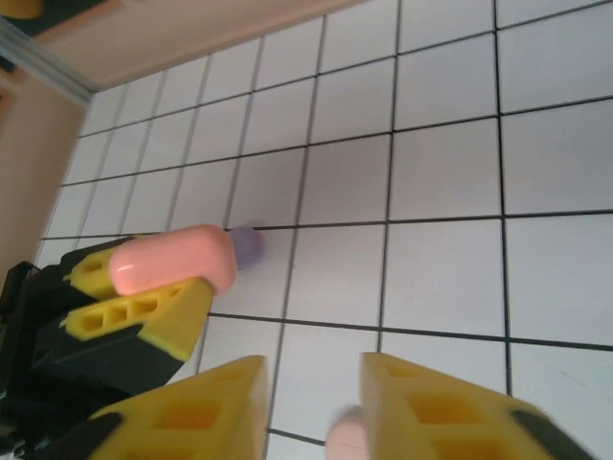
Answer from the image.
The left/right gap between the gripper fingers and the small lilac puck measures 6.7cm left.
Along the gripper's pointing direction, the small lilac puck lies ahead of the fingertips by 29.6cm.
